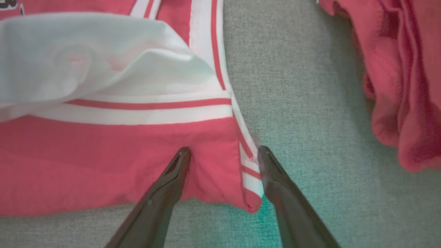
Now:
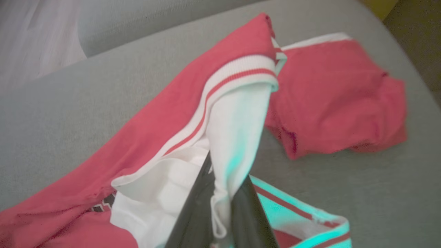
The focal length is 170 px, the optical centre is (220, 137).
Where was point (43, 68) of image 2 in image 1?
out of view
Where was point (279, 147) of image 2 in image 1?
[355, 125]
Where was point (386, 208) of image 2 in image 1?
out of view
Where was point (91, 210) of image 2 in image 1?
out of view
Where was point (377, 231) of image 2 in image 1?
out of view
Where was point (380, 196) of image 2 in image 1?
out of view
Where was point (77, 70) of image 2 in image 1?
out of view
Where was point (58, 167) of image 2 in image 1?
out of view
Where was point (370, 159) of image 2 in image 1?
out of view
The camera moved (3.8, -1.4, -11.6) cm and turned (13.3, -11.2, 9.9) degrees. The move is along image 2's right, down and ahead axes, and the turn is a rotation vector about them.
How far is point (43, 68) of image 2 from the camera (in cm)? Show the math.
Match in image 1: out of view, so can't triangulate
Depth by eye ≈ 103.2 cm
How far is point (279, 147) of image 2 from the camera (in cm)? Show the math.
Match in image 1: (355, 125)
Lens distortion: small
Without the rotation = (355, 125) rotated by (-13.3, 11.2, -9.9) degrees = (417, 135)
Shift in x = 417 - 279 = 138 px
Pixels from centre = 417 - 220 = 197 px
Depth = (focal length × move right - pixels from centre × move ahead) / shift = (170 × 3.8 - 197 × (-11.6)) / 138 = (646 - (-2285.2)) / 138 = 2931.2 / 138 = 21.2 cm
